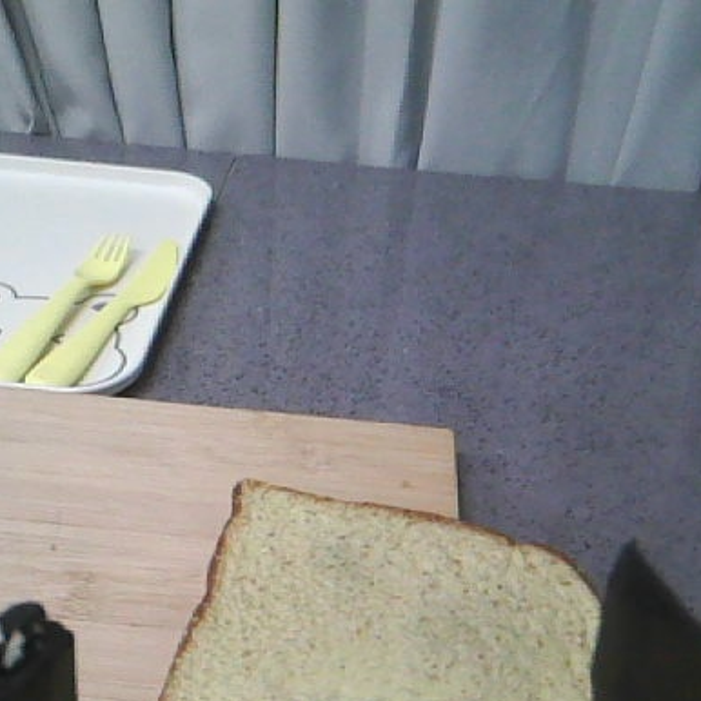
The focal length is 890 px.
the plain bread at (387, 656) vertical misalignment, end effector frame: Down: 106 mm.
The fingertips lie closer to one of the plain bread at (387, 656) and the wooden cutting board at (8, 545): the plain bread.
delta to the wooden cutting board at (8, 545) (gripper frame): Left: 120 mm, down: 96 mm, forward: 205 mm.
